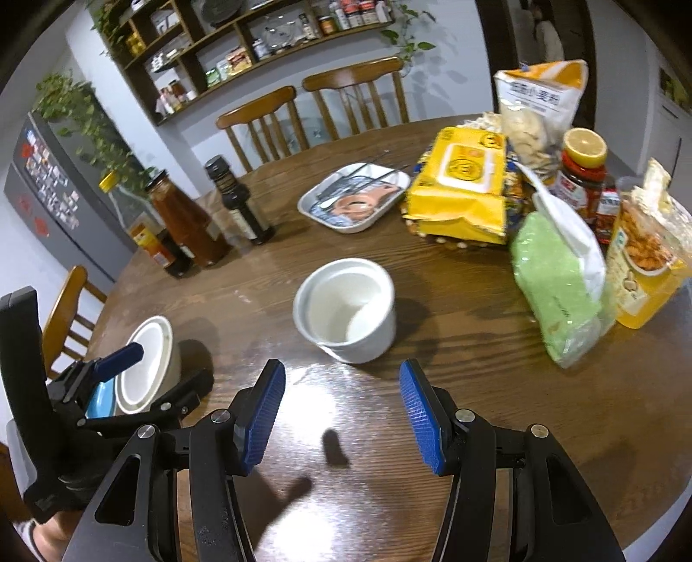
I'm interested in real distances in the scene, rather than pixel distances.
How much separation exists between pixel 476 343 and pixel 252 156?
57.54 inches

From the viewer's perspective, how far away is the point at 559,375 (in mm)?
175

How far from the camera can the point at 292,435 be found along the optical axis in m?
0.23

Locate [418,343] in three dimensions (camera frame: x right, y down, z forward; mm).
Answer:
(70, 44, 243)

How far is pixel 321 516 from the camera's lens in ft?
0.56

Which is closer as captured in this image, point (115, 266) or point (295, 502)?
point (295, 502)

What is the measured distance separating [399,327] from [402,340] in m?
0.01

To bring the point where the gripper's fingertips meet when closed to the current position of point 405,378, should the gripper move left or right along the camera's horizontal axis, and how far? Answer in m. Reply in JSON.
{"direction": "right", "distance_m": 0.028}

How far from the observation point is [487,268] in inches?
10.34

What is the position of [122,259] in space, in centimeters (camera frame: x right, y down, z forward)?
(-126.7, -20.9, 113.0)

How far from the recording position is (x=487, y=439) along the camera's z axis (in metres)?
0.07

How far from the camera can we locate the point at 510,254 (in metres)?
0.26

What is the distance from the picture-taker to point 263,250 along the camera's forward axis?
0.40 m

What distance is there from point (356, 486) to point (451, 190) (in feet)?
0.91

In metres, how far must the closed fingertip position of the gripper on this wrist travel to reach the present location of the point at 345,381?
0.12

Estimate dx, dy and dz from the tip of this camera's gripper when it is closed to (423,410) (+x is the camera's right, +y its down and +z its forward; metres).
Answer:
(0.028, 0.005, -0.042)

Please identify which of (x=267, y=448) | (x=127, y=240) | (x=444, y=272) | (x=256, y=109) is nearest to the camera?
(x=267, y=448)

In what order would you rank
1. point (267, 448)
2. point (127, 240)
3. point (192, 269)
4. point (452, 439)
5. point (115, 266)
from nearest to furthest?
point (452, 439) < point (267, 448) < point (192, 269) < point (127, 240) < point (115, 266)

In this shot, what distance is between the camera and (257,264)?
385 mm

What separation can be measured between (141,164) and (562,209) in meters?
1.81

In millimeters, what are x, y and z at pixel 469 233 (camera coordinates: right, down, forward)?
(125, -62, 238)

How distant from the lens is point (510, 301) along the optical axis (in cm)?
23.2

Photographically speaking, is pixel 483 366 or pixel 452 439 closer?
pixel 452 439

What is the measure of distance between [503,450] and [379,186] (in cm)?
39.3

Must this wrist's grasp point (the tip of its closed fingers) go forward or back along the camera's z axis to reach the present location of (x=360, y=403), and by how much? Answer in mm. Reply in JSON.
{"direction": "forward", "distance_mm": 97}

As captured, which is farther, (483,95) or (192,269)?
(483,95)

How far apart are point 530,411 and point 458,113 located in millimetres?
1537
